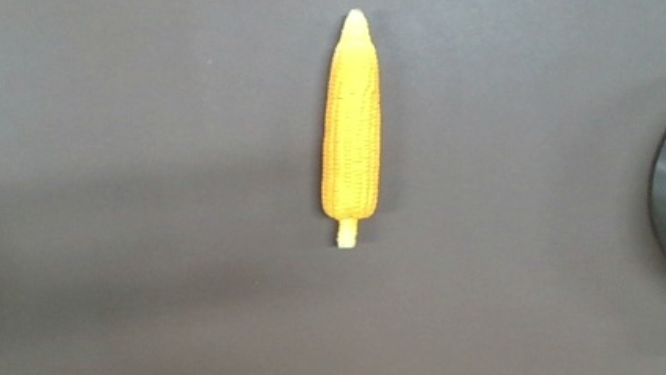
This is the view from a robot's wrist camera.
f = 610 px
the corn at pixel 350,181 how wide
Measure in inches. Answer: 1.9 inches
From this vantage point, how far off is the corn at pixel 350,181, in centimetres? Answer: 53.3 centimetres
